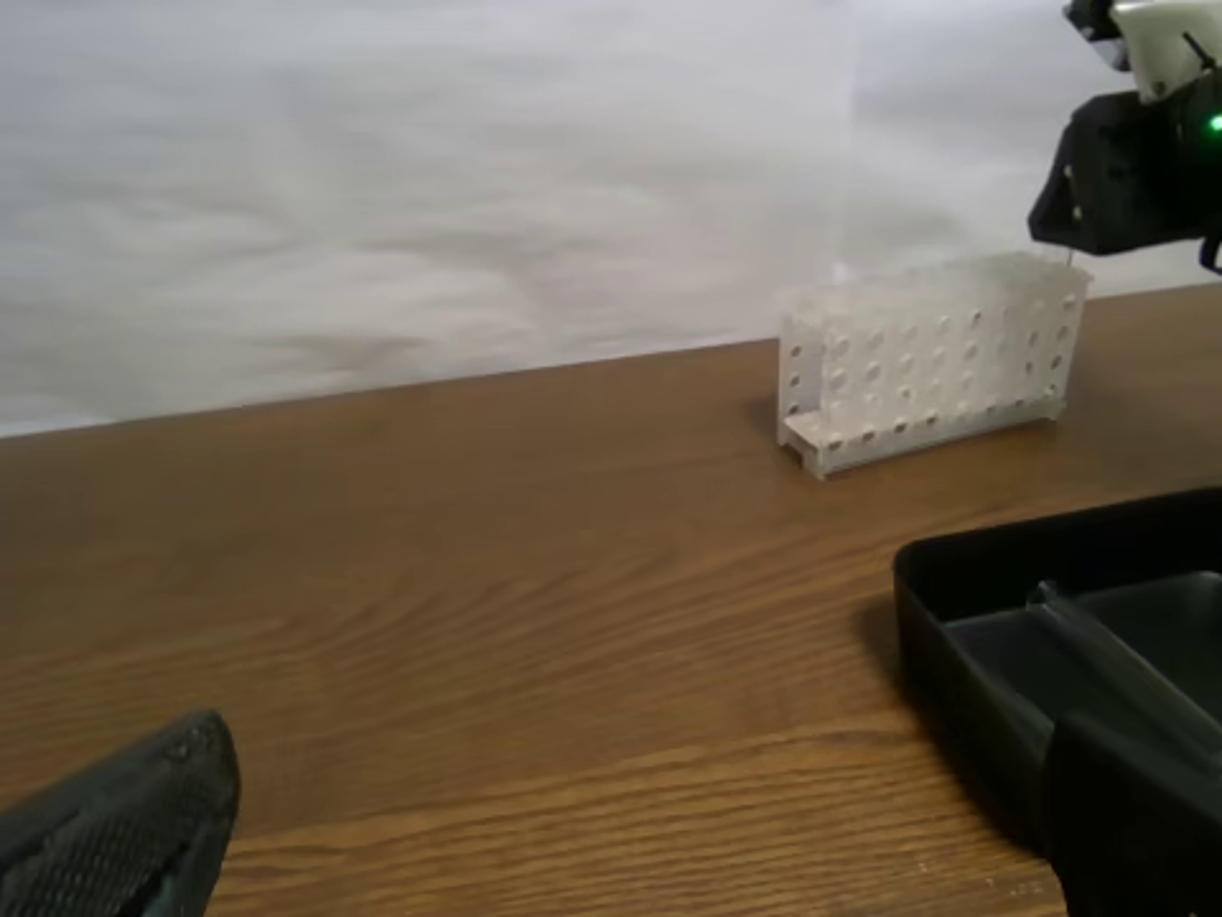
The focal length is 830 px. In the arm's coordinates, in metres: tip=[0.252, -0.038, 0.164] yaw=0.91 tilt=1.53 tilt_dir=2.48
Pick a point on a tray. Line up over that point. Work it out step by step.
Tray: at (955, 599)
Where the gripper would land: below the picture
Offset right in the picture ≈ 0.119 m
Offset up in the picture ≈ 0.227 m
Picture right, in the arm's axes = (cos(yaw), sin(yaw)) = (cos(0.91), sin(0.91)) = (0.614, 0.790)
Picture up, in the arm's axes = (-sin(yaw), cos(yaw)) = (-0.790, 0.614)
Move = offset right · picture right + offset up · picture up = 0.119 · (0.614, 0.790) + 0.227 · (-0.790, 0.614) = (-0.106, 0.233) m
New position = tip + move = (0.252, -0.038) + (-0.106, 0.233) = (0.146, 0.195) m
Distance to move = √((-0.106)² + 0.233²) = 0.256 m
Lined up to begin with (within 0.02 m)? 0.256 ≥ 0.02, so no
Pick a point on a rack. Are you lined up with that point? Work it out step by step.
Rack: at (935, 365)
Where the gripper would land: below the picture
Offset right in the picture ≈ 0.146 m
Offset up in the picture ≈ 0.389 m
Picture right, in the arm's axes = (cos(yaw), sin(yaw)) = (cos(0.91), sin(0.91)) = (0.614, 0.790)
Picture up, in the arm's axes = (-sin(yaw), cos(yaw)) = (-0.790, 0.614)
Move = offset right · picture right + offset up · picture up = 0.146 · (0.614, 0.790) + 0.389 · (-0.790, 0.614) = (-0.218, 0.354) m
New position = tip + move = (0.252, -0.038) + (-0.218, 0.354) = (0.034, 0.316) m
Distance to move = √((-0.218)² + 0.354²) = 0.416 m
Lined up (within 0.02 m)? 0.416 ≥ 0.02, so no
